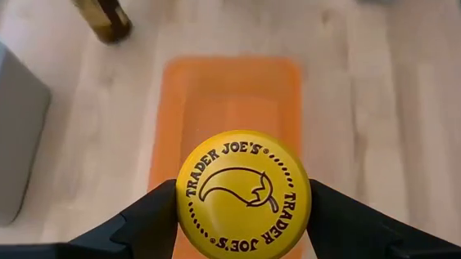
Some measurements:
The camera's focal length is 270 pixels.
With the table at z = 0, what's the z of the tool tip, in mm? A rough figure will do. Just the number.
171
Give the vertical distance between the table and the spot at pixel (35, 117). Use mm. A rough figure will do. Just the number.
16
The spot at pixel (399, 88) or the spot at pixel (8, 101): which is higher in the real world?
spot at pixel (8, 101)
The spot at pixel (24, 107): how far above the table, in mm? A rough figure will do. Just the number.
35
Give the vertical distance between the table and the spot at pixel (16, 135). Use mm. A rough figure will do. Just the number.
35
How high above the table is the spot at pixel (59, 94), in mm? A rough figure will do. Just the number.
0
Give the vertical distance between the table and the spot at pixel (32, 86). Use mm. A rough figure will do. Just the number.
33
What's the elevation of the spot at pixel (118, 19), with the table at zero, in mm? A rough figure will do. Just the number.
31
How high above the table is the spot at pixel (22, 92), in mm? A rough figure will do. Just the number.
44
